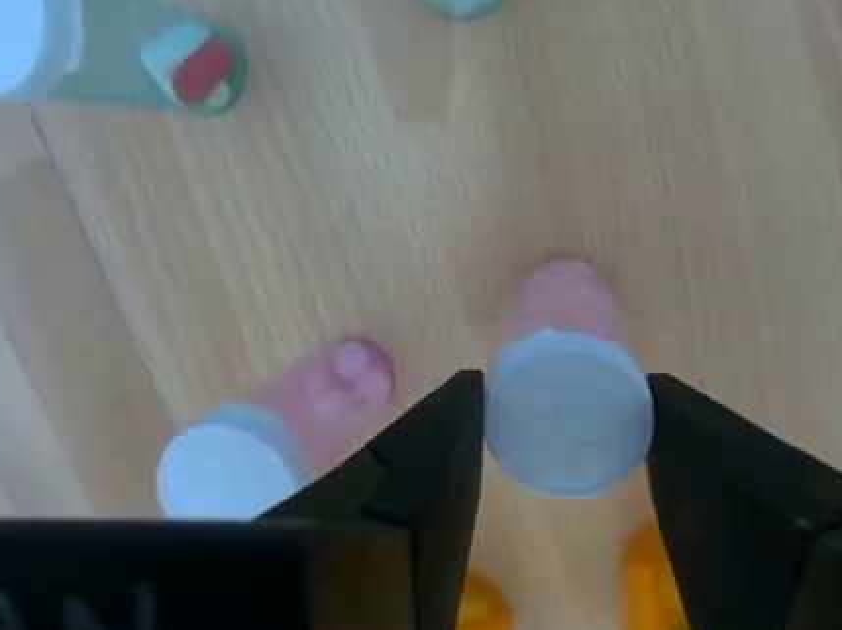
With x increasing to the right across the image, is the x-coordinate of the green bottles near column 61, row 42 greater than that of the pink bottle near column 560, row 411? no
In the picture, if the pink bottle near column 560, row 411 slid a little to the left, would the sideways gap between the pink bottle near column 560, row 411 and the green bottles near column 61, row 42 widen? no
